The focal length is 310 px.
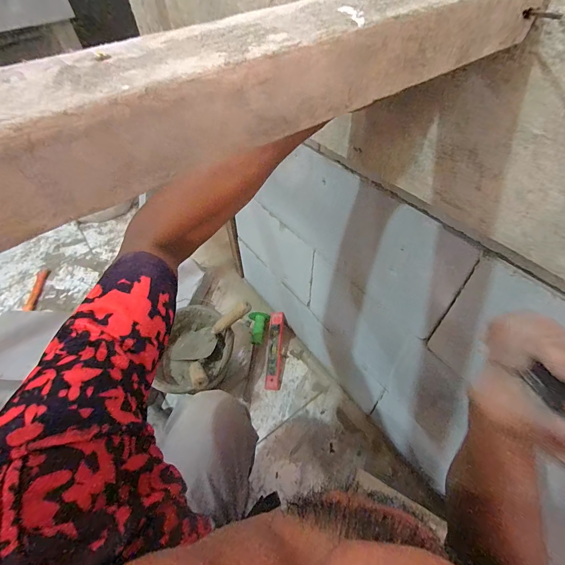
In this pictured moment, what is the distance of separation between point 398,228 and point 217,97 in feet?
1.124

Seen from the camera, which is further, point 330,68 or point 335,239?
point 335,239

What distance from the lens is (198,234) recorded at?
334 millimetres

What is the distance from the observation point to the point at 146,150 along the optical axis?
10.8 cm

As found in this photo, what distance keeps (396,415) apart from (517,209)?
52.5 cm

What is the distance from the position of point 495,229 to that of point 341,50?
9.19 inches

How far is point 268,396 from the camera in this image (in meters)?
0.829

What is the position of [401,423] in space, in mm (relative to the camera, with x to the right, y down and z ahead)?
(250, 296, 641)

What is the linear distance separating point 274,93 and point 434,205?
0.848ft

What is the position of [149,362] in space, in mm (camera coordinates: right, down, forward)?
(-114, 68, 262)

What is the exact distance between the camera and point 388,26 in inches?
5.33

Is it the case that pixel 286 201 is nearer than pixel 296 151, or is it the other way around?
pixel 296 151

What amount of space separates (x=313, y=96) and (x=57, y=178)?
0.340ft

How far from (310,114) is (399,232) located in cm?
30.3

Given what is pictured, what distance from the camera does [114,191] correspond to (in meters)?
0.109

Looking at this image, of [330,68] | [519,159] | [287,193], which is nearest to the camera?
[330,68]

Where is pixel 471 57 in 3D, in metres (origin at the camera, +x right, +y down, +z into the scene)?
(0.113, -0.134, 0.183)

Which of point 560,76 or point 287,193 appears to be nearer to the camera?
point 560,76

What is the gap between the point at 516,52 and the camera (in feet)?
0.690

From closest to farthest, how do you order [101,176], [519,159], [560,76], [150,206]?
[101,176] < [560,76] < [519,159] < [150,206]

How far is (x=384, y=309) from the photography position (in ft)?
1.685

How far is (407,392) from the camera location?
57.8 cm

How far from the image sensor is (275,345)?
889mm
